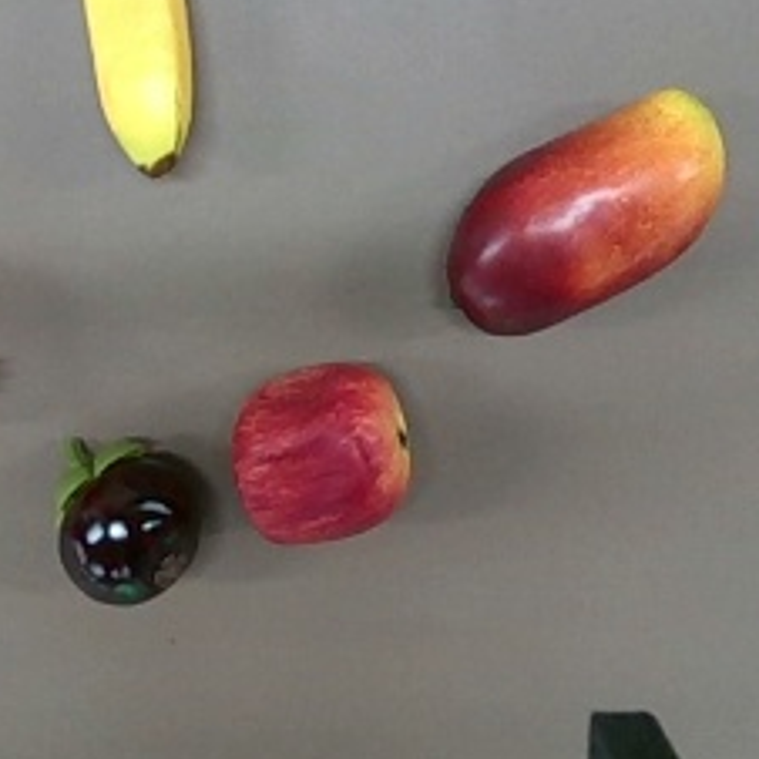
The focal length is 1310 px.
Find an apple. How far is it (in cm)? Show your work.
Position in the image: (320, 434)
Opposite edges: (320, 364), (320, 542)
Apparent span = 542 - 364 = 178 px
Actual span ~ 7.0 cm
Depth = focal length * actual span / apparent span = 1310 * 7.0 / 178 = 51.5 cm
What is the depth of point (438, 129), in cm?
53.7
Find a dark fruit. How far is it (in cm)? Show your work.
Position in the image: (132, 495)
Opposite edges: (116, 601), (143, 442)
Apparent span = sqrt((143 - 116)**2 + (601 - 442)**2) = 161 px
Actual span ~ 6.6 cm
Depth = focal length * actual span / apparent span = 1310 * 6.6 / 161 = 53.7 cm
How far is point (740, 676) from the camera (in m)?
0.581
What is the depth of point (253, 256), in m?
0.551
